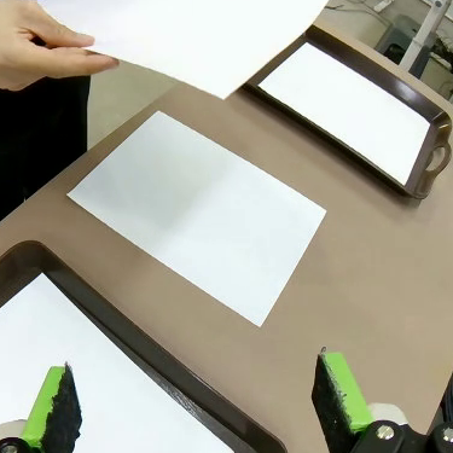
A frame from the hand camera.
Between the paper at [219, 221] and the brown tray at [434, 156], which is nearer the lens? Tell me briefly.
Closer: the paper
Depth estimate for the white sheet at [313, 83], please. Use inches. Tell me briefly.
I'd say 28.9 in.
